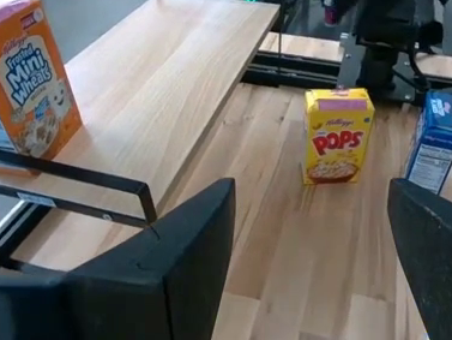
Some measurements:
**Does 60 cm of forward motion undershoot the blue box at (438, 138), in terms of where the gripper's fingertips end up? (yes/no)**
no

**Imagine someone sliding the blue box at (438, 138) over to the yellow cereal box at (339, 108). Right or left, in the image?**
left

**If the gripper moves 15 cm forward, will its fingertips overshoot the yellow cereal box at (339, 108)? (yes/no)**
no

